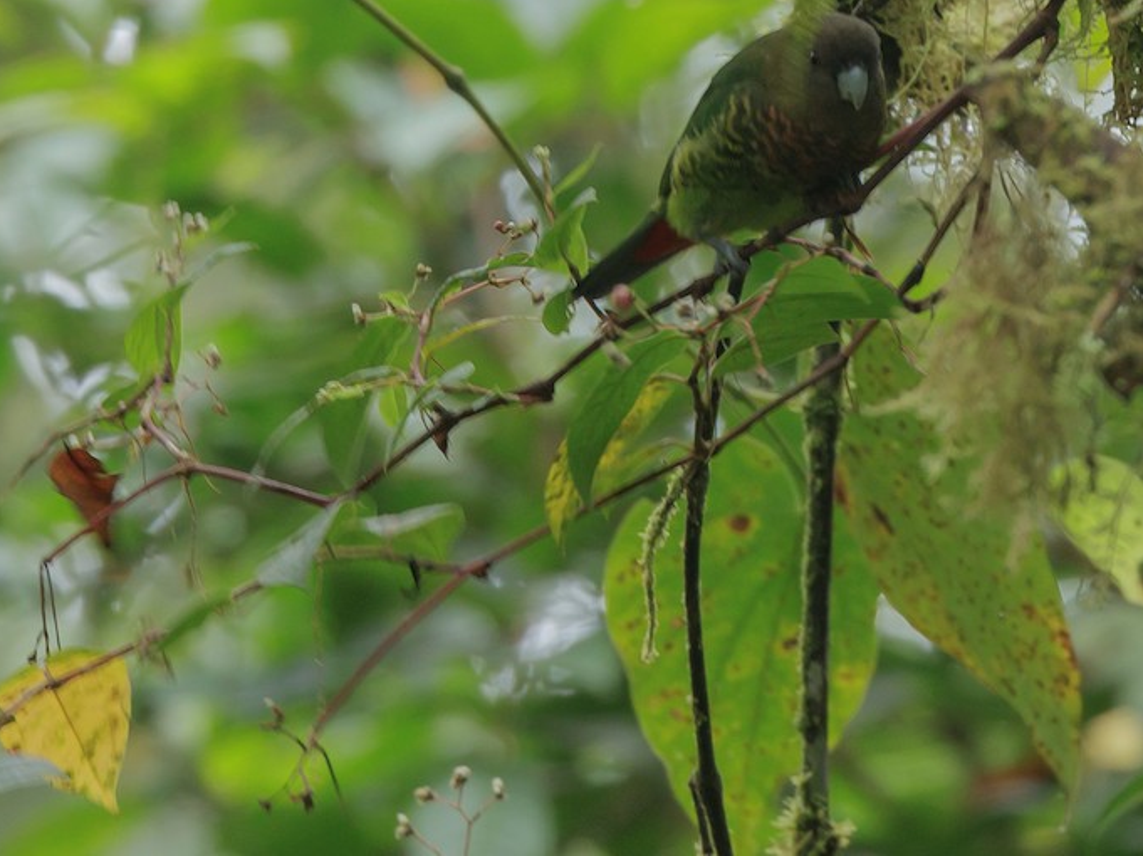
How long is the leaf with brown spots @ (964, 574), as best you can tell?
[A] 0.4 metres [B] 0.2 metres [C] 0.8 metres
B
